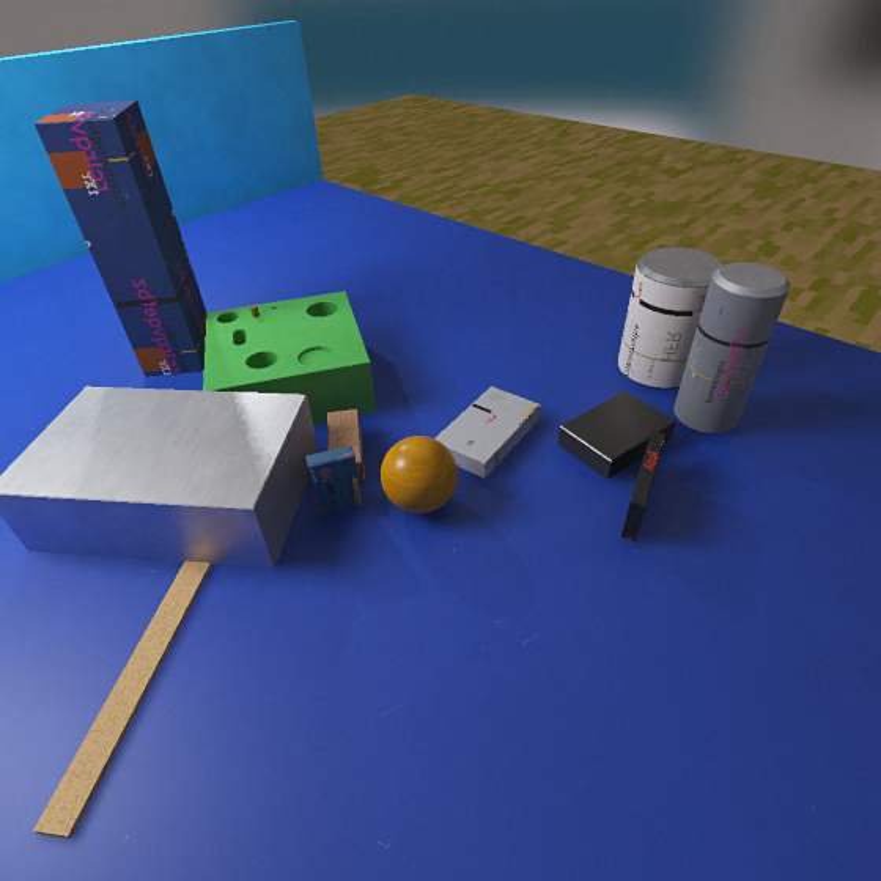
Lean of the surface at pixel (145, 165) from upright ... 0 degrees
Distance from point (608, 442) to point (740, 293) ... 0.142 m
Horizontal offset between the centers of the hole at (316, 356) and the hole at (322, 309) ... 0.085 m
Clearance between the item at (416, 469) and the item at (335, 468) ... 0.017 m
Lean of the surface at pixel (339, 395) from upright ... 0 degrees
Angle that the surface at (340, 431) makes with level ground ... 0 degrees
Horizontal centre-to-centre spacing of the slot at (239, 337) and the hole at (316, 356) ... 0.085 m
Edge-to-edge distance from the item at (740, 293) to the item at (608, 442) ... 0.020 m
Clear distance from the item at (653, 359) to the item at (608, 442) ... 0.041 m
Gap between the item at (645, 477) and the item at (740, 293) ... 0.062 m
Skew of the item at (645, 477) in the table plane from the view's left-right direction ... 65 degrees
